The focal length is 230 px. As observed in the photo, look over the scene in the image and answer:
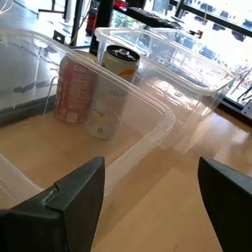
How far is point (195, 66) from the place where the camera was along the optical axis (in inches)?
22.77

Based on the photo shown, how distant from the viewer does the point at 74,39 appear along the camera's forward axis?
281.1cm

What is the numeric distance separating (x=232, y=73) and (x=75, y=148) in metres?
0.361

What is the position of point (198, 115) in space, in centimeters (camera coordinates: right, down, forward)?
(14.4, -2.1, 45.1)

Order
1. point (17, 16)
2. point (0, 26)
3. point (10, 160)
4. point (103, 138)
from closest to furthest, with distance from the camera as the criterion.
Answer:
point (10, 160), point (103, 138), point (0, 26), point (17, 16)

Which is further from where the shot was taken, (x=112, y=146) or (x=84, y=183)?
(x=112, y=146)

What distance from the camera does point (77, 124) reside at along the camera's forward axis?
16.59 inches

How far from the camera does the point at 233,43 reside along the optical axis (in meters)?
3.302

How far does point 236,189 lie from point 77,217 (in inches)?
2.03

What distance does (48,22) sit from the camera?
332.1 cm

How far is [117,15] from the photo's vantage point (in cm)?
245.6

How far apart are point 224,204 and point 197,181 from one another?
338 millimetres

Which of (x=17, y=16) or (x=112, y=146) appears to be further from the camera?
(x=17, y=16)

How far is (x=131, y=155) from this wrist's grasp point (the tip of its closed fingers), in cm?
6.6

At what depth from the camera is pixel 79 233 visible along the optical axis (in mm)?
70

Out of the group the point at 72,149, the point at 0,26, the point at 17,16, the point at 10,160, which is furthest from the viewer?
the point at 17,16

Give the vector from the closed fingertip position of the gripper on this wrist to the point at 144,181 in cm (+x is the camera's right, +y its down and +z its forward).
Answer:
(2.0, 6.8, 25.4)

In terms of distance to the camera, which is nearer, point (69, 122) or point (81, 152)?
point (81, 152)

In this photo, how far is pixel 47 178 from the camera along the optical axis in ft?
1.026

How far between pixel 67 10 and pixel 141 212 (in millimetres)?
3693

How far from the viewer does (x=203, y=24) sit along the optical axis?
3371mm

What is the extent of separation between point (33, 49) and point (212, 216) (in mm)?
346

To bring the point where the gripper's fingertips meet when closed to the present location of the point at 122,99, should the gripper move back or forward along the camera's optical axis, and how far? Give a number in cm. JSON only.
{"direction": "forward", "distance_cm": 19.7}

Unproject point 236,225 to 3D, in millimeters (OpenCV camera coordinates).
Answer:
(37, 33, 74)

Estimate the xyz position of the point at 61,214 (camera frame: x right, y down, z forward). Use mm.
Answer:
(-17, 23, 57)

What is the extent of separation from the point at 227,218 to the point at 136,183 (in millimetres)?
281

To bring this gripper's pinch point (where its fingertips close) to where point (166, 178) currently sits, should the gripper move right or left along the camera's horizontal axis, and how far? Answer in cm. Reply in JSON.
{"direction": "right", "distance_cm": 5.8}
